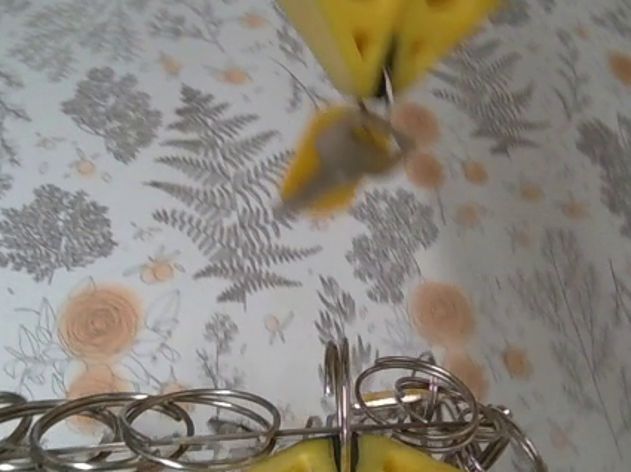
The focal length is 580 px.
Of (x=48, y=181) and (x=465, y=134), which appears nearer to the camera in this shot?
(x=48, y=181)

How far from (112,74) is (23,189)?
100 mm

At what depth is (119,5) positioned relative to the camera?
0.413 m

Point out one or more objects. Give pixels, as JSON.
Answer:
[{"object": "split rings", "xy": [82, 435]}]

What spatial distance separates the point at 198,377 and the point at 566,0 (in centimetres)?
48.7

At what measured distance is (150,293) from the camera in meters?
0.317

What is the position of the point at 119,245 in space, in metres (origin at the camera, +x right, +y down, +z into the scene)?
(-0.109, 0.006, 0.327)

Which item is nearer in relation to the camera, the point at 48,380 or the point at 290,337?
the point at 48,380

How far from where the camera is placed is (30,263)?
12.24 inches

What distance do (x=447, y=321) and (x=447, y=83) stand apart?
0.653 ft

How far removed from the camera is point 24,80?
36.5cm

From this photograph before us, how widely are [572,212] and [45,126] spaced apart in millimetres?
357

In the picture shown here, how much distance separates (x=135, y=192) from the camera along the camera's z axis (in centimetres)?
34.5

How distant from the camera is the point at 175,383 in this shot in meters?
0.297

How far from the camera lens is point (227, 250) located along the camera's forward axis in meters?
0.340

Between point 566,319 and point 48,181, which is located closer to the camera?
point 48,181

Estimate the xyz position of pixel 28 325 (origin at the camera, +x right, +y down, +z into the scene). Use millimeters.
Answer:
(-145, 45, 295)

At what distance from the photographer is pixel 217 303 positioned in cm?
32.3
